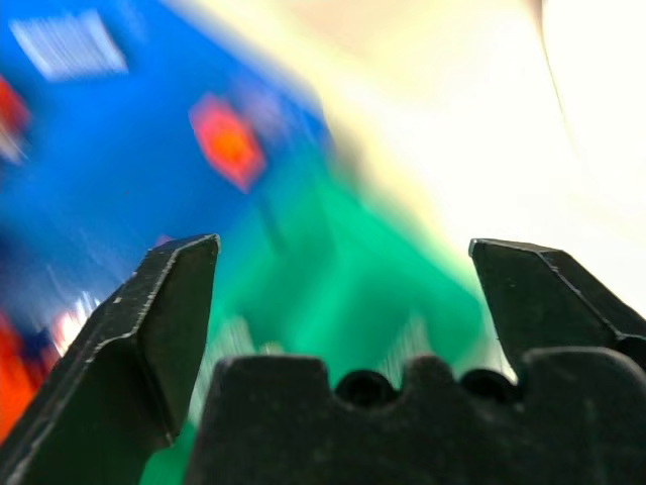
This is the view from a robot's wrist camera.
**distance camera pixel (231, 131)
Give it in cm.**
22.7

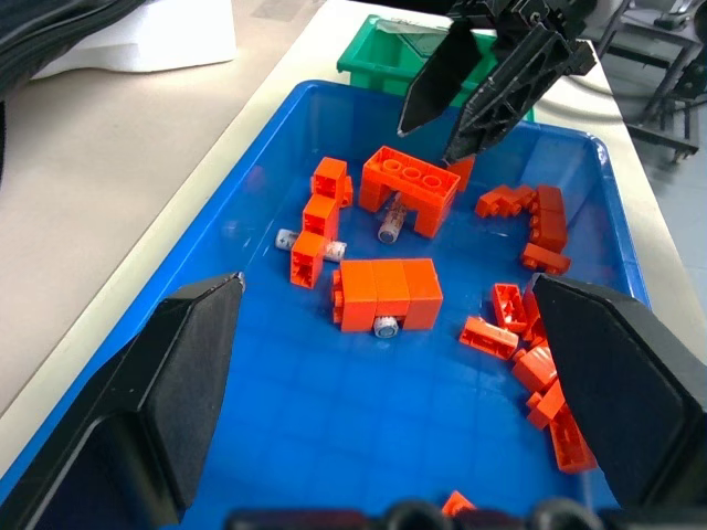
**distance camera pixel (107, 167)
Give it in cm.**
34.4

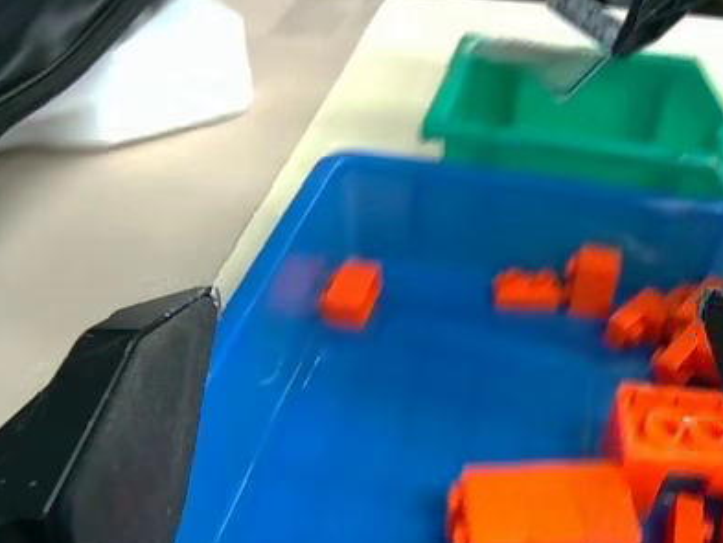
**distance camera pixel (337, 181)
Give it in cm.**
34.3

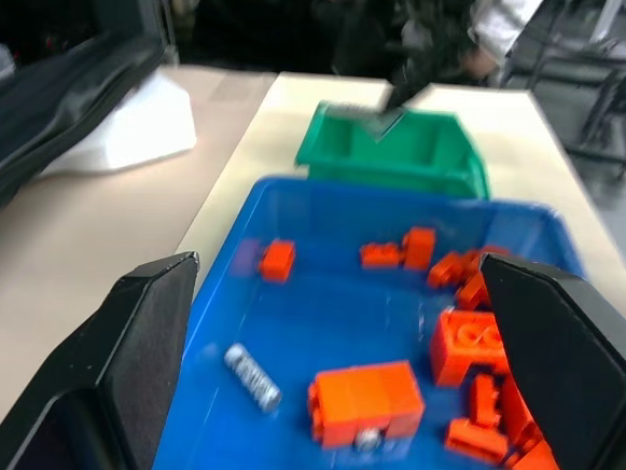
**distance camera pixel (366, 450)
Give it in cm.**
23.0

